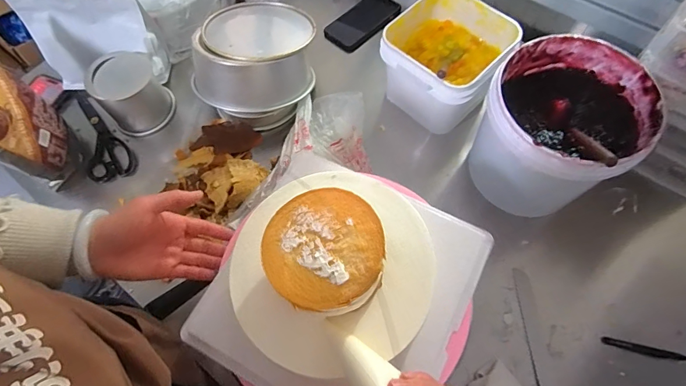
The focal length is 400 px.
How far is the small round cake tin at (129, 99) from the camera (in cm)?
69.0
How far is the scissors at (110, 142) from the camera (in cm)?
71.3
